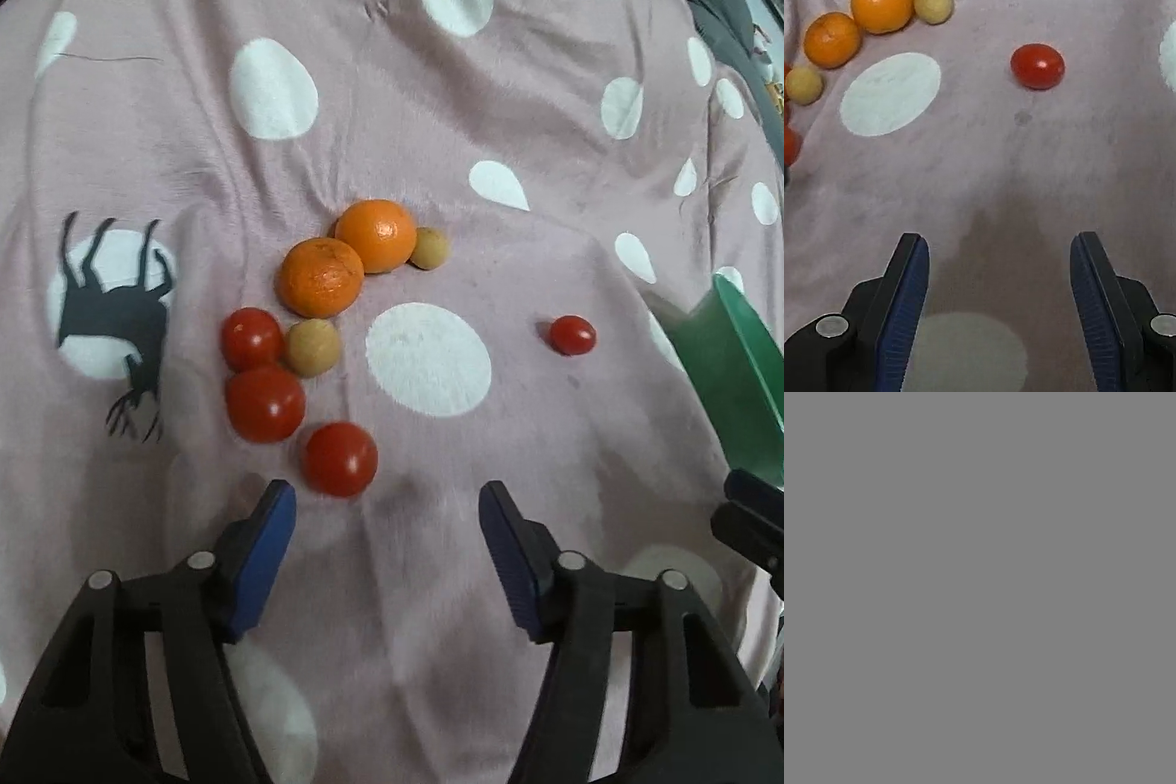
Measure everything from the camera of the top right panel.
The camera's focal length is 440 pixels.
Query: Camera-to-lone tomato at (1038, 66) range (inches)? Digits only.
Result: 8.9
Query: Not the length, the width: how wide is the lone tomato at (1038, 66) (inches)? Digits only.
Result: 1.1
